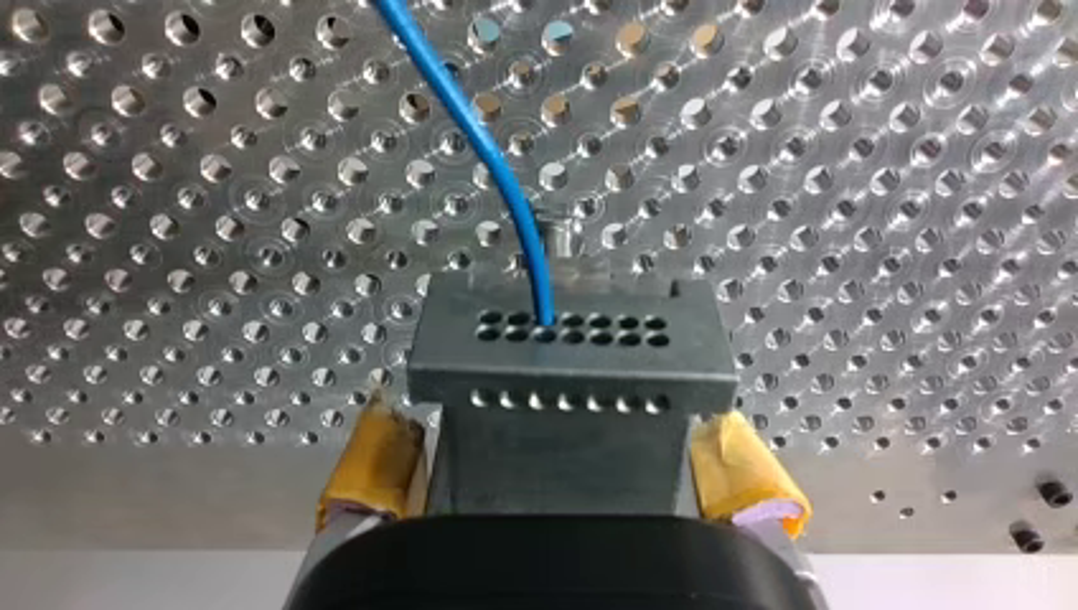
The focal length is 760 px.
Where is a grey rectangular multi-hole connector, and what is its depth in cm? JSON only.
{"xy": [631, 354], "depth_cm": 12.2}
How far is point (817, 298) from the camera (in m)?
0.261
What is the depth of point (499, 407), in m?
0.122
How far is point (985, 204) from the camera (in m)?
0.241
